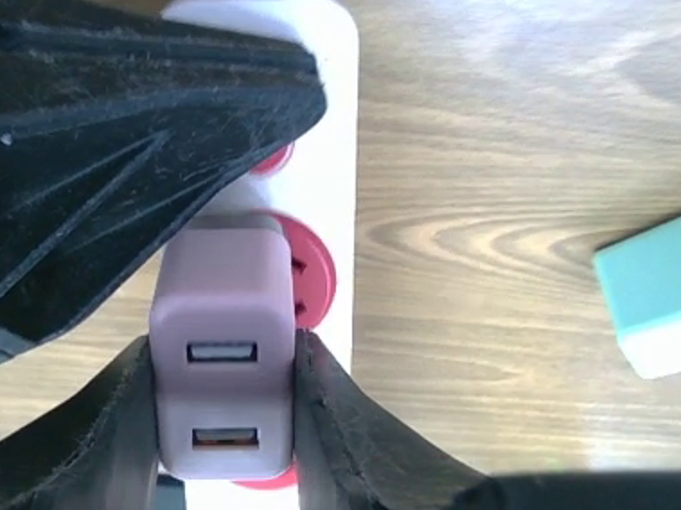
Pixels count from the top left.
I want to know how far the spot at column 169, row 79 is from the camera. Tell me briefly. 11.9 centimeters or so.
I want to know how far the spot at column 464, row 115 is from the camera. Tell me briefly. 20.5 centimeters or so.
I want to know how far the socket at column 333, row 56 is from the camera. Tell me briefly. 15.2 centimeters or so.
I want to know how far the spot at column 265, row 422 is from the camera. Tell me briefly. 13.2 centimeters or so.
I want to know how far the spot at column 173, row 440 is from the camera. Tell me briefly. 13.1 centimeters or so.
